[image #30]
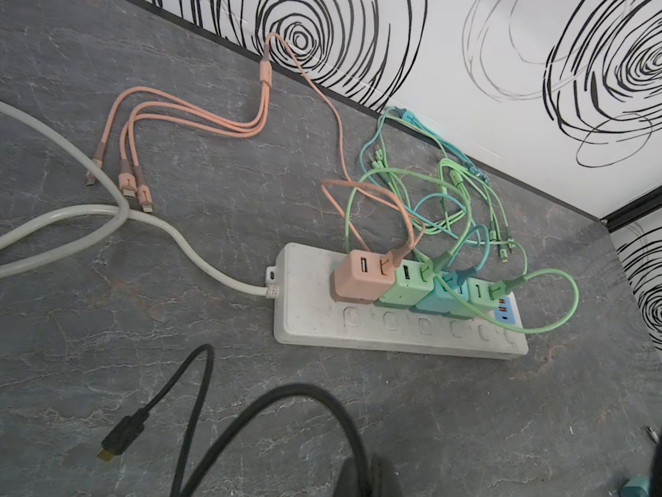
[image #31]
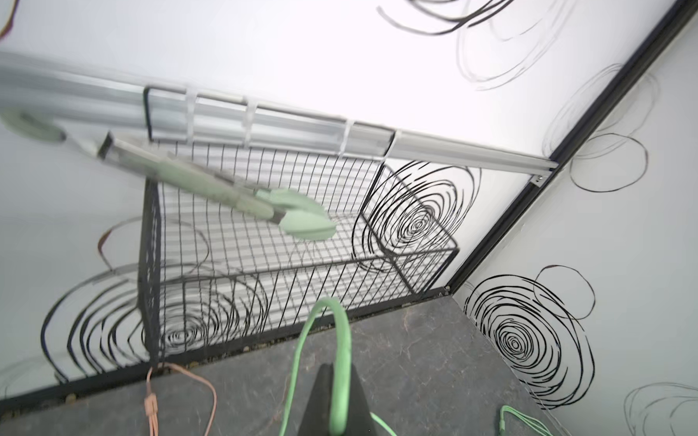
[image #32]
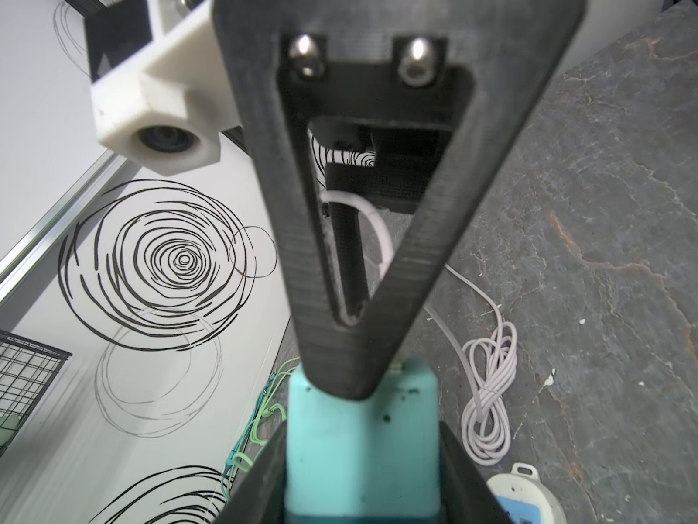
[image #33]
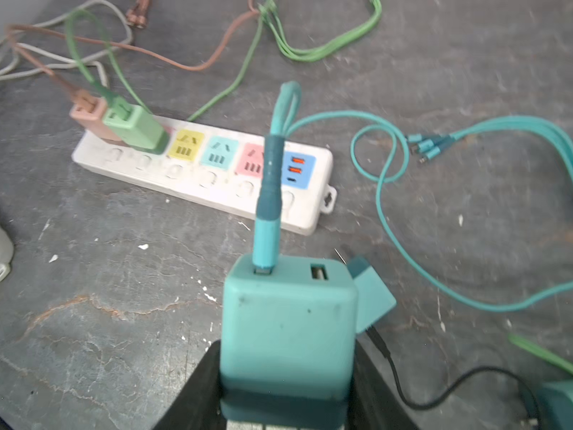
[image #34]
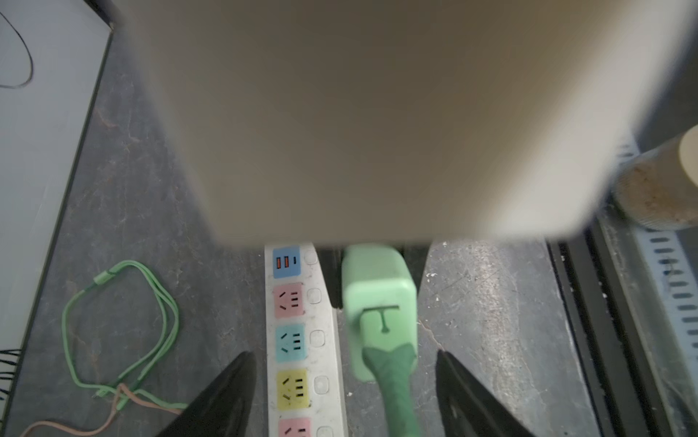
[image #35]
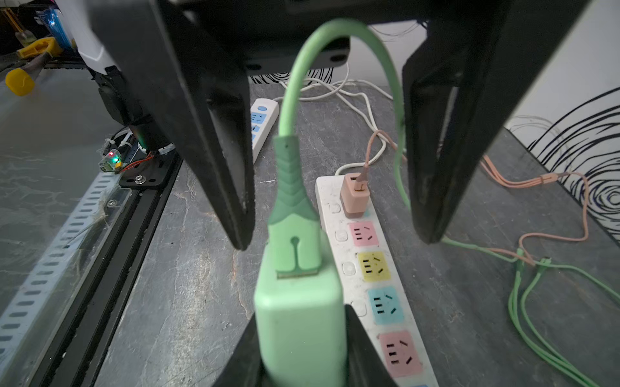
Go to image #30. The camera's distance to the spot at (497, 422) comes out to 0.37 meters.
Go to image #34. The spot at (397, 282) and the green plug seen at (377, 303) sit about 0.01 meters from each other.
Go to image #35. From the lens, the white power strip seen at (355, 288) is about 0.25 meters away.
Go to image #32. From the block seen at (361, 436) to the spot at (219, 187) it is 0.72 meters.
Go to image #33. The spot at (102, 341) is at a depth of 0.24 meters.
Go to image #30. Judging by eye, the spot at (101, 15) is 0.38 meters from the camera.
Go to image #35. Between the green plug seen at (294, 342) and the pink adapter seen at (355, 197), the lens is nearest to the green plug.
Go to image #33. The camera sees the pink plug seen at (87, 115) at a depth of 0.23 meters.
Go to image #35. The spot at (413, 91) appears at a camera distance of 0.09 meters.
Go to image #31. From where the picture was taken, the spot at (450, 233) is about 0.68 meters away.
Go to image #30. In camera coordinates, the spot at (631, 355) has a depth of 0.55 meters.
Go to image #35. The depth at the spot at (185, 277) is 0.28 meters.
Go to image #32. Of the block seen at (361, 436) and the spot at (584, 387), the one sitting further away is the spot at (584, 387).
